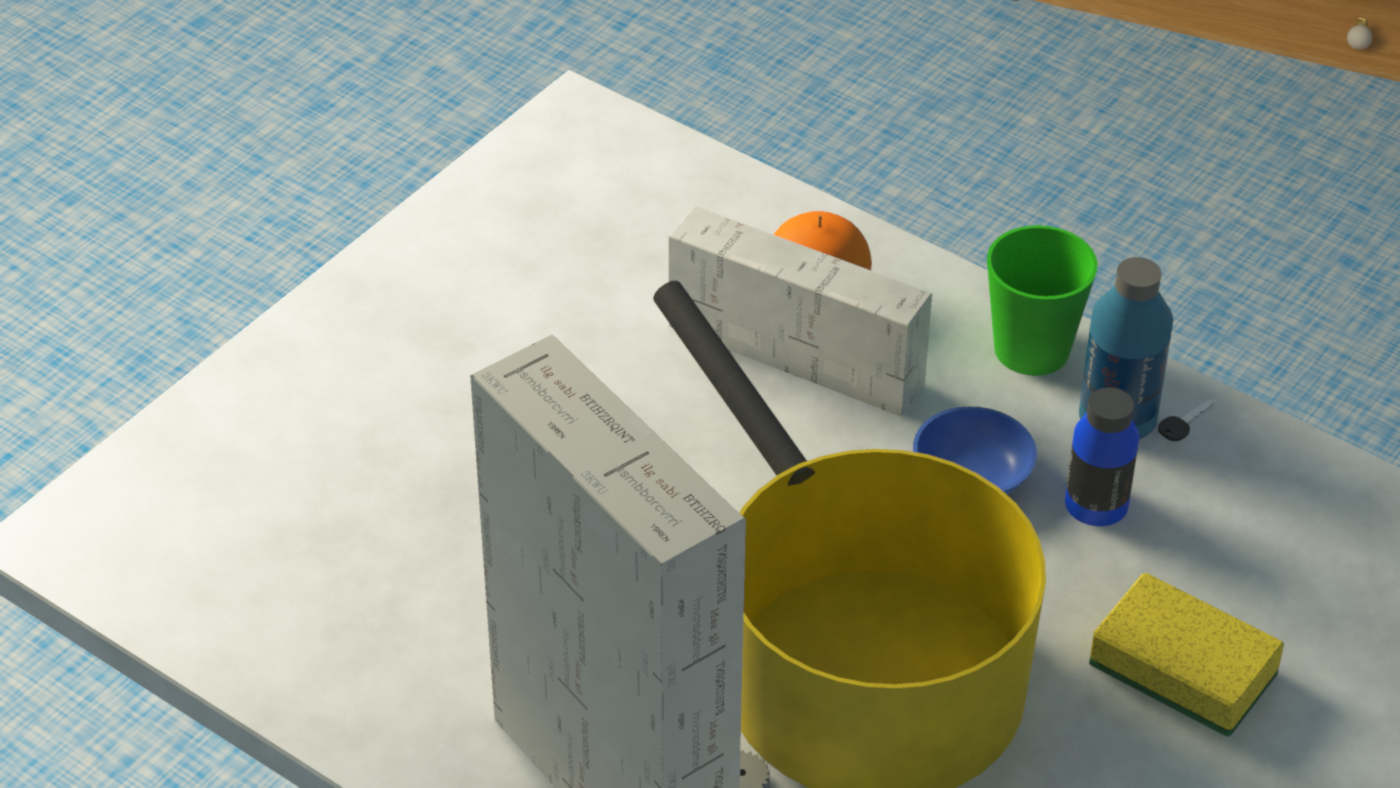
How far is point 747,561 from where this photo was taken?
188.1 cm

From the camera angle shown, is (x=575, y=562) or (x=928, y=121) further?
(x=928, y=121)

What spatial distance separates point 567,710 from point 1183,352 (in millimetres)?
1547

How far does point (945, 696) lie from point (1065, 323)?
39.5 centimetres

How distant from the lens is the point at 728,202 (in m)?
2.23

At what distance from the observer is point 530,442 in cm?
162.4

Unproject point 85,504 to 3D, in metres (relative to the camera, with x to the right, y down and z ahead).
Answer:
(-0.421, 0.076, 2.004)

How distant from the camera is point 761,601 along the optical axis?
6.323 feet

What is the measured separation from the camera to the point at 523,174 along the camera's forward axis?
2256 mm

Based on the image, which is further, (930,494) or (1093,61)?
(1093,61)

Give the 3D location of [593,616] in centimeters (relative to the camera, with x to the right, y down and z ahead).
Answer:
(-6.0, 12.6, 165.8)

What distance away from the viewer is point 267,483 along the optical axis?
2019 millimetres

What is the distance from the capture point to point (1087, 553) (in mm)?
1976

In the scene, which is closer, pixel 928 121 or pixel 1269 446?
pixel 1269 446

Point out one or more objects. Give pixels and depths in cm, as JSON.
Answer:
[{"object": "cup", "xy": [1038, 296], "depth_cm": 203.2}, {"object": "pot", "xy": [874, 602], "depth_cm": 193.8}]

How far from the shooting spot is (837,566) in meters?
1.95

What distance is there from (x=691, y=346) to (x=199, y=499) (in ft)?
1.19

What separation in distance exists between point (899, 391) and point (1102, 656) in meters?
0.26
